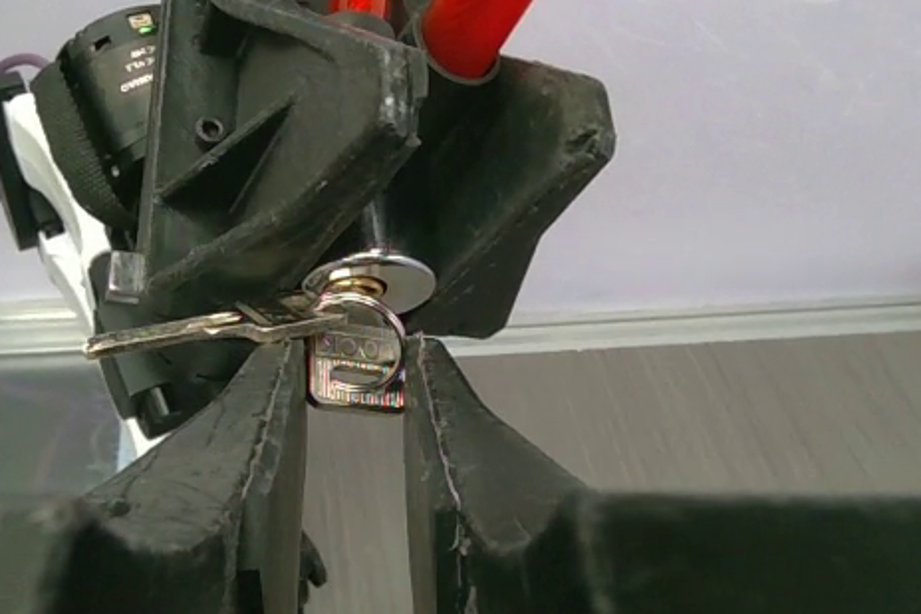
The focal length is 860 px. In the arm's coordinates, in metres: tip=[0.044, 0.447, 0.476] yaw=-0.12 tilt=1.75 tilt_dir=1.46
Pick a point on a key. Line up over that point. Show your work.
Key: pixel (356, 368)
Going straight down, the gripper lands at: (358, 354)
Offset right in the image ≈ -0.001 m
Offset up in the image ≈ -0.004 m
Image right, in the arm's axes = (cos(yaw), sin(yaw)) = (cos(-0.12), sin(-0.12)) = (0.993, -0.120)
Image up, in the arm's axes = (-sin(yaw), cos(yaw)) = (0.120, 0.993)
Move = offset right * image right + offset up * image up = -0.001 * (0.993, -0.120) + (-0.004) * (0.120, 0.993) = (-0.001, -0.004) m
New position = tip + move = (0.044, 0.447) + (-0.001, -0.004) = (0.043, 0.443) m
Length of the move = sqrt((-0.001)^2 + (-0.004)^2) = 0.004 m
Lined up to begin with (within 0.02 m)? 0.004 < 0.02, so yes
